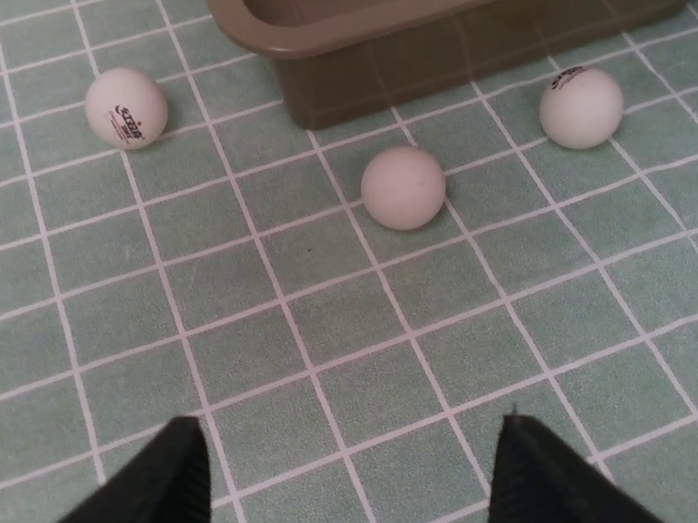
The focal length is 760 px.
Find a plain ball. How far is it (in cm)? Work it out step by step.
Position in the image: (403, 182)
Opposite edges: (403, 145), (403, 230)
Size in pixels = 230 - 145 = 85 px
True size ≈ 3.9 cm
Depth = focal length × true size / size in pixels = 760 × 3.9 / 85 = 34.9 cm
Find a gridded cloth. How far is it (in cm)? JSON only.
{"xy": [57, 290], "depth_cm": 35.8}
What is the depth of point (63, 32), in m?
0.446
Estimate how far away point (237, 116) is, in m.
0.411
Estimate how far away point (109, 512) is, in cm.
8.6
